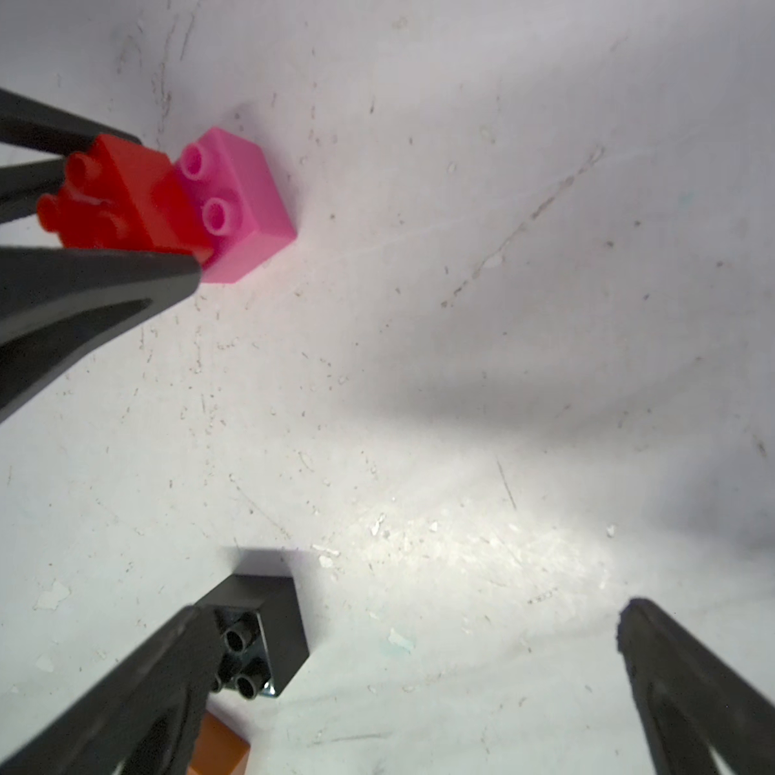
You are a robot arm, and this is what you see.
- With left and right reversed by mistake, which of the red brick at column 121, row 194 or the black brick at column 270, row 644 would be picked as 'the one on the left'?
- The black brick.
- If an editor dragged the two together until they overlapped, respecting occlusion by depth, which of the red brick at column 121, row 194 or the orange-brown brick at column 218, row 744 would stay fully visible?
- The red brick.
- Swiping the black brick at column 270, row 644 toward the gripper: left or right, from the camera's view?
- Right.
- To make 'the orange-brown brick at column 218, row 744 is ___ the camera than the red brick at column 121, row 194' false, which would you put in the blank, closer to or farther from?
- Closer to.
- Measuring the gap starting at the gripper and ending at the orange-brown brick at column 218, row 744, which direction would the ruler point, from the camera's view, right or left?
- Left.
